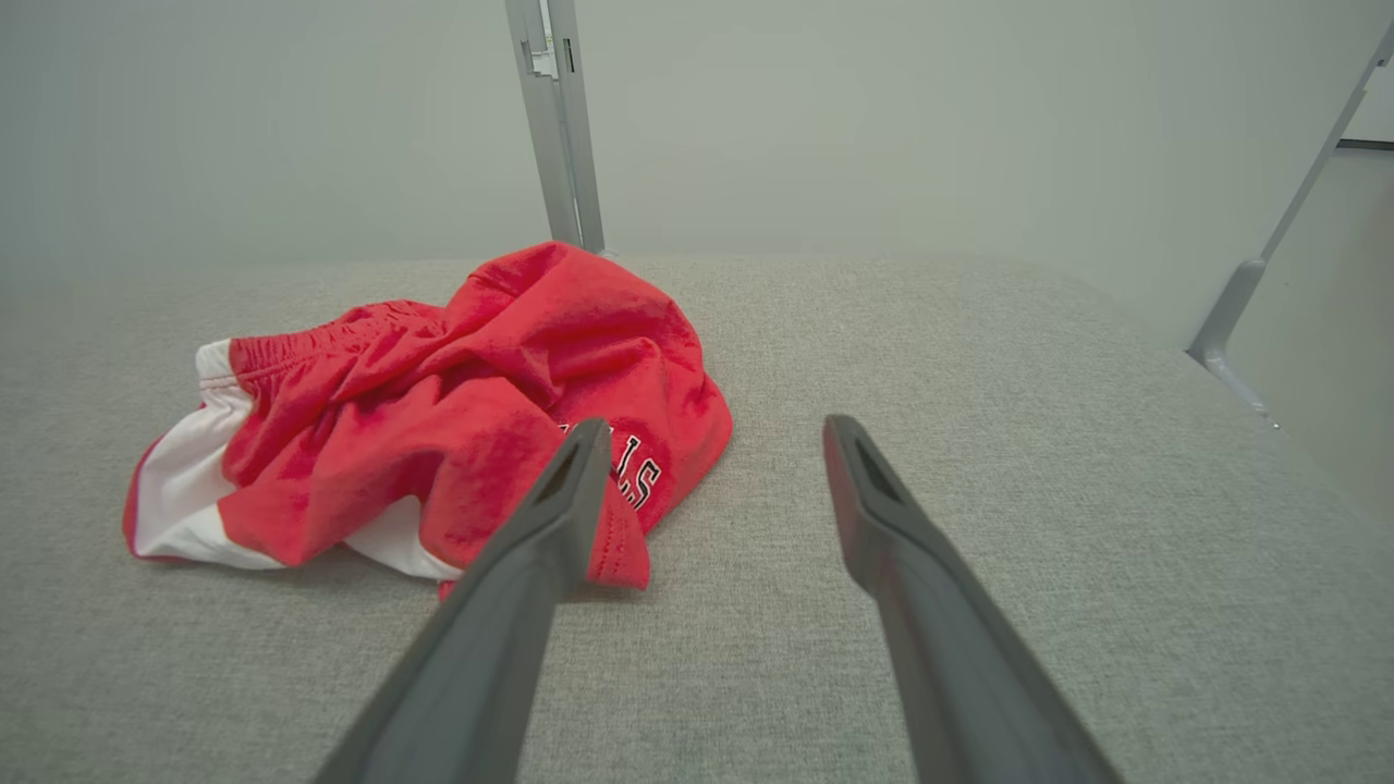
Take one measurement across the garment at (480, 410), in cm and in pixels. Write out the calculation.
True span ≈ 22.2 cm
Edge pixels: (203, 400), (730, 420)
Span in the image = √((730 − 203)² + (420 − 400)²) = 527 px
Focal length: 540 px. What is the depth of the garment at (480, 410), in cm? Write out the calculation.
Depth = focal length × true span / span in the image = 540 × 22.2 / 527 = 22.7 cm
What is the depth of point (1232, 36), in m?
0.572
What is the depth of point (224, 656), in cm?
18.0
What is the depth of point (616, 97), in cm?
62.5
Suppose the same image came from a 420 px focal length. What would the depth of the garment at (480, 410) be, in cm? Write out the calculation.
Depth = focal length × true span / span in the image = 420 × 22.2 / 527 = 17.7 cm
